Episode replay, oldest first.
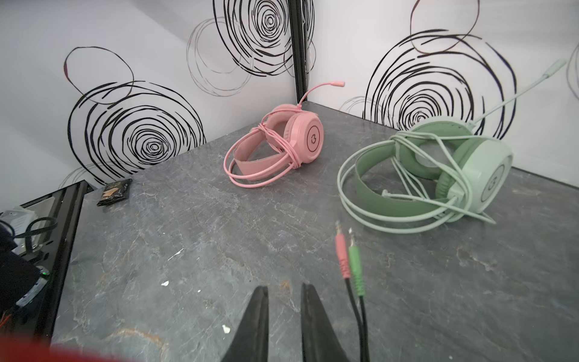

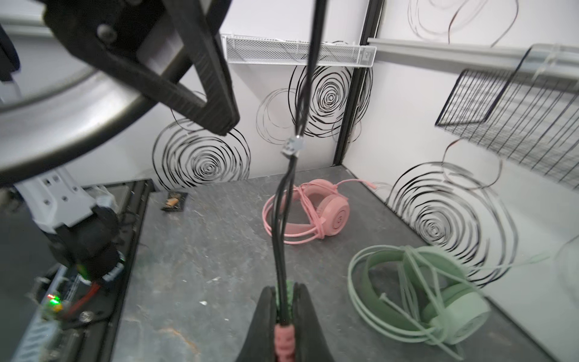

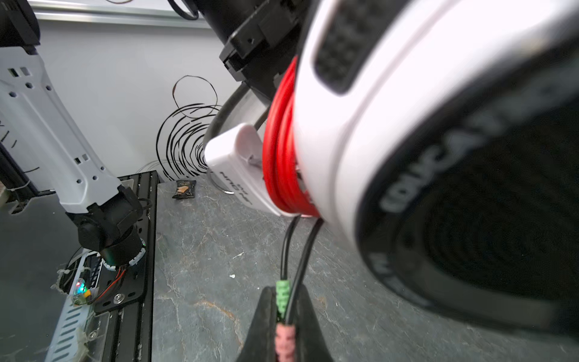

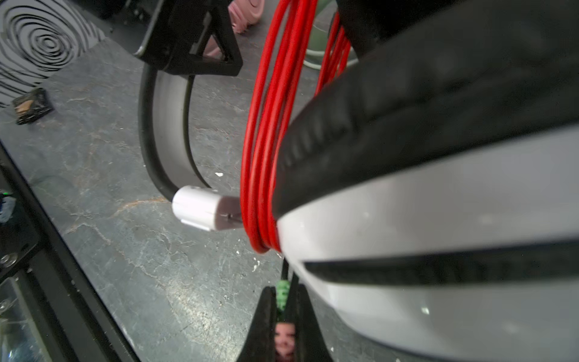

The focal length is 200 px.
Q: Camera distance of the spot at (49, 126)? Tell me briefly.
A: About 366 mm from the camera.
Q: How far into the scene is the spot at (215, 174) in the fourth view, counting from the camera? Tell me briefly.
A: The camera is 283 mm from the spot at (215, 174) in the fourth view.
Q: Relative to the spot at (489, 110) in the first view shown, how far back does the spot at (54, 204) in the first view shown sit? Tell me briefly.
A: Around 86 mm, I think.
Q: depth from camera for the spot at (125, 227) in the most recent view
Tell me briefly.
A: Around 267 mm.
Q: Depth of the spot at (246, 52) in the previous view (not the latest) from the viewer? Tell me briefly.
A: About 134 mm.
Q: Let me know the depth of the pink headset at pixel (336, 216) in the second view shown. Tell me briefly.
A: It's 504 mm away.
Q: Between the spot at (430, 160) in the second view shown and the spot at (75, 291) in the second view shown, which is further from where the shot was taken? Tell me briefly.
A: The farther one is the spot at (430, 160) in the second view shown.
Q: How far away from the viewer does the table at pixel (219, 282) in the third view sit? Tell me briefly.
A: 383 mm, roughly.
